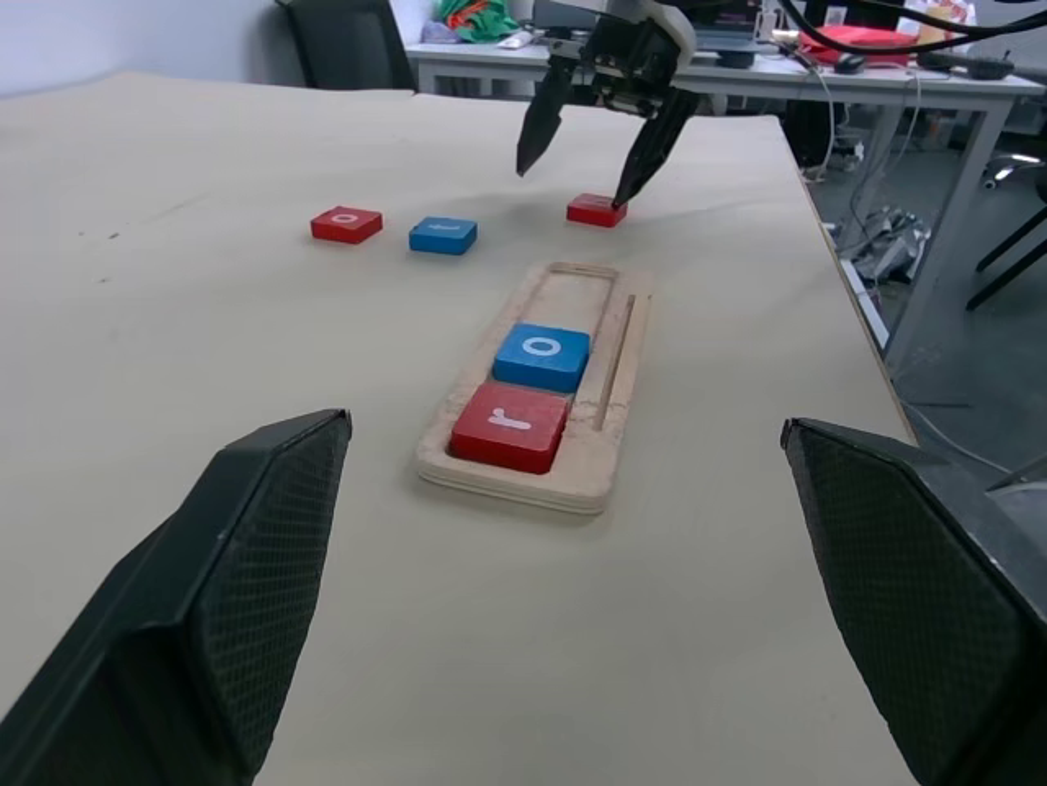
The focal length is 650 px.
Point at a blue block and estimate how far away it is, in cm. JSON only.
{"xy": [540, 356], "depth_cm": 22.3}
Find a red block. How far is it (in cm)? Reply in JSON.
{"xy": [511, 426], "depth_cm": 18.7}
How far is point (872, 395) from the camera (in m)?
0.24
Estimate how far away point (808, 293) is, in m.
0.31
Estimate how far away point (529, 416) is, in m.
0.19
